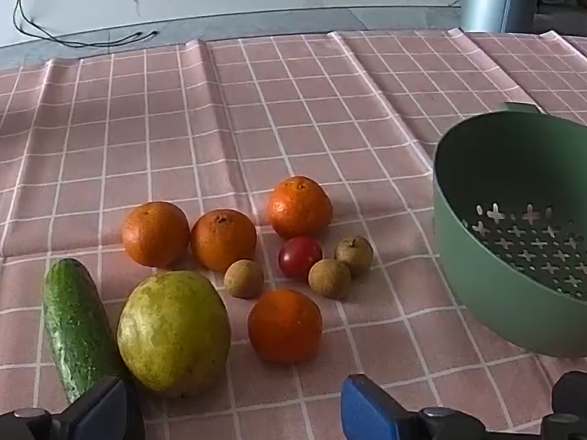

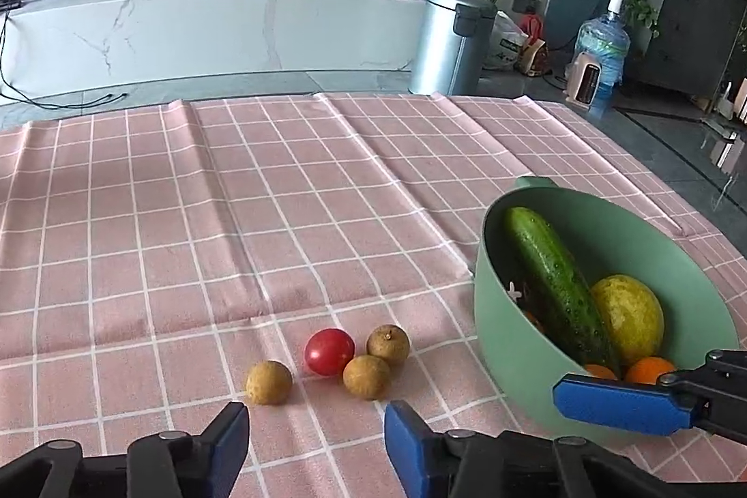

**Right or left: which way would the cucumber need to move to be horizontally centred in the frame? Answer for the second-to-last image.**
right

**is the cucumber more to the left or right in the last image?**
right

